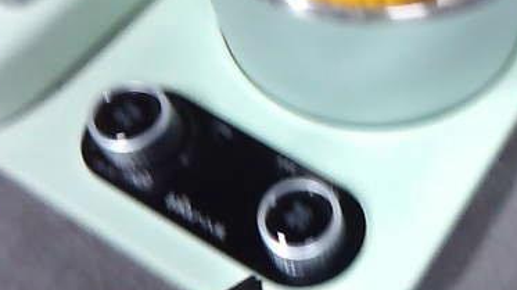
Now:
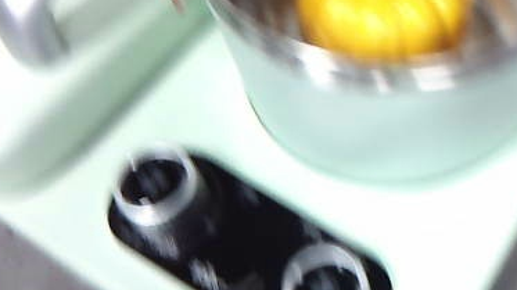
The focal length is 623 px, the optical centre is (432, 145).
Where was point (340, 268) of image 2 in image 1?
[315, 200]
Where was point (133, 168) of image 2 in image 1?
[108, 102]
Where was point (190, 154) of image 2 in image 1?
[166, 91]
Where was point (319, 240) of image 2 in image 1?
[294, 174]
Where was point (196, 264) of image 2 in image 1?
[171, 197]
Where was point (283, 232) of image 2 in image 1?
[259, 167]
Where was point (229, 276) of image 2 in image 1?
[205, 209]
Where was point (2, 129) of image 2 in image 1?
out of view
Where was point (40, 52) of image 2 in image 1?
out of view
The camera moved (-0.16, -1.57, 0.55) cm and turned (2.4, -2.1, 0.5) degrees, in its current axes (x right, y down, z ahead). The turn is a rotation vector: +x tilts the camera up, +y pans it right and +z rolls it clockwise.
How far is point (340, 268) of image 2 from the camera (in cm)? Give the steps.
Same point in image 1: (315, 200)
Lens distortion: small
Corrected for the turn = (315, 200) rotated by (-2.4, 2.1, -0.5) degrees = (339, 227)
Shift in y = 227 - 268 = -41 px
Pixels from centre = 227 - 145 = 82 px
Depth = (focal length * move down - pixels from centre * move ahead) / shift = (623 * (-1.57) - 82 * 0.55) / (-41) = (-978.11 - 45.1) / (-41) = -1023.21 / (-41) = 25.0 cm
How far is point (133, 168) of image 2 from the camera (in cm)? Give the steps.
Same point in image 1: (108, 102)
Lens distortion: small
Corrected for the turn = (108, 102) rotated by (-2.4, 2.1, -0.5) degrees = (137, 131)
Shift in y = 131 - 168 = -37 px
Pixels from centre = 131 - 145 = -14 px
Depth = (focal length * move down - pixels from centre * move ahead) / shift = (623 * (-1.57) - (-14) * 0.55) / (-37) = (-978.11 - (-7.7)) / (-37) = -970.41 / (-37) = 26.2 cm
